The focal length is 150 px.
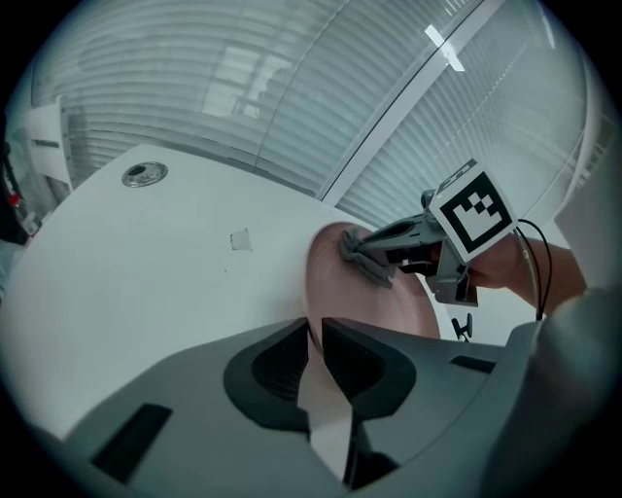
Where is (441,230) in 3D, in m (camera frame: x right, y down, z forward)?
(0.130, -0.018, 0.118)

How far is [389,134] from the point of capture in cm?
19.9

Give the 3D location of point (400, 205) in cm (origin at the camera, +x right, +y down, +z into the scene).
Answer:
(23.5, -11.2, 34.5)

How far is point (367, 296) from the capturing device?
186mm

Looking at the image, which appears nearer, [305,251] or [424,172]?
[305,251]

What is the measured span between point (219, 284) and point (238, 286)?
0.055ft

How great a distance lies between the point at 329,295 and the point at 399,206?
32.9cm

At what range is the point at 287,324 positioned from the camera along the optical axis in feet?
0.319

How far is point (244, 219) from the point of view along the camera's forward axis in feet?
0.544

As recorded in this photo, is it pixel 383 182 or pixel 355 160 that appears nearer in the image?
pixel 355 160

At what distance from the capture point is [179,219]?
120 mm

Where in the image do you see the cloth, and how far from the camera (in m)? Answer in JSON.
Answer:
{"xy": [360, 255], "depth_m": 0.188}

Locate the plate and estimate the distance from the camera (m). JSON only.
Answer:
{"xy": [375, 307], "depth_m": 0.183}

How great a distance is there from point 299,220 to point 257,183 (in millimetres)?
95

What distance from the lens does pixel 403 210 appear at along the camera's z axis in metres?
0.358

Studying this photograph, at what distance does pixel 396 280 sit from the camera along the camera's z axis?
218mm

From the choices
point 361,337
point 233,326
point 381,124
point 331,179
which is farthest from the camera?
point 331,179

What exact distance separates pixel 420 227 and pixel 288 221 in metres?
0.171

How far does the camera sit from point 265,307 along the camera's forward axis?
0.121 m
